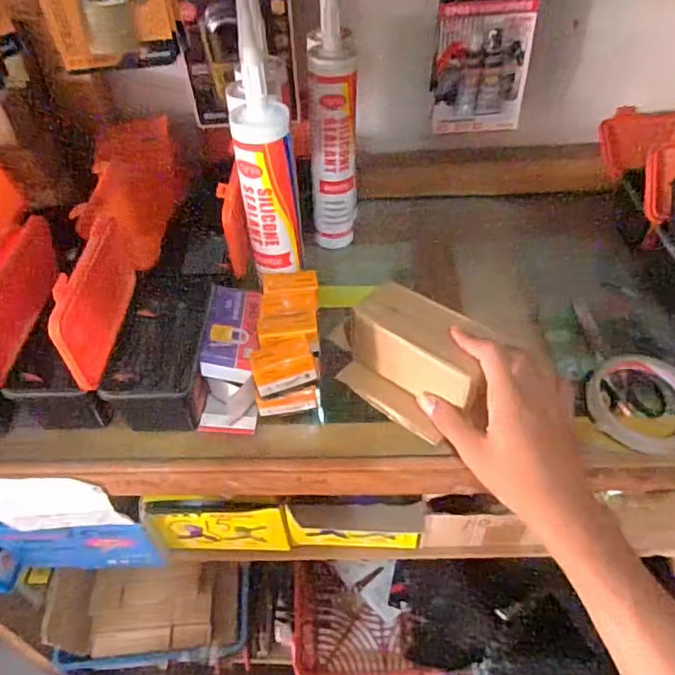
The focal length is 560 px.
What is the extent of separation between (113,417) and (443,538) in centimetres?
39.7

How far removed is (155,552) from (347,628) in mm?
312

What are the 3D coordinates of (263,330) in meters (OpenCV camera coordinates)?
(-0.064, -0.006, 0.481)

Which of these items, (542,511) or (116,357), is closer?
(542,511)

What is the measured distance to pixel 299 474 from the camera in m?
0.481

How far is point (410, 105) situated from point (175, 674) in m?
1.209

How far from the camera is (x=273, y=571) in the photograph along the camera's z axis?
0.839 metres

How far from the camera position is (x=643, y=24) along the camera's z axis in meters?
0.682

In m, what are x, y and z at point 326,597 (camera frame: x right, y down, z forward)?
(-0.018, 0.381, 0.826)

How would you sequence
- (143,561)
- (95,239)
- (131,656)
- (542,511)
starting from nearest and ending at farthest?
(542,511) → (95,239) → (143,561) → (131,656)

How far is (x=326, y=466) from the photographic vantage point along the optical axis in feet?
1.588

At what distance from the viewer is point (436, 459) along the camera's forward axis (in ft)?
1.552

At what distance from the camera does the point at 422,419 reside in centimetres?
48.5

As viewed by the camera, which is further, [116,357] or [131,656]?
[131,656]

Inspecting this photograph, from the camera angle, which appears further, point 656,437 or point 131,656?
point 131,656

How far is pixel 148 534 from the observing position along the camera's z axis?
630mm

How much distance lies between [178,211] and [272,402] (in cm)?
27.9

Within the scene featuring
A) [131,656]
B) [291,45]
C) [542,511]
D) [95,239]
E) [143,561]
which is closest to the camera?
[542,511]

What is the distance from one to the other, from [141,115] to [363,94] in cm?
26.3

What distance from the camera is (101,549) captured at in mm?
635

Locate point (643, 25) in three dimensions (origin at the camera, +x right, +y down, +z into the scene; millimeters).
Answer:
(372, -380, 684)

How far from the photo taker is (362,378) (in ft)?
1.685

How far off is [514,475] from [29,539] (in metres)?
0.532
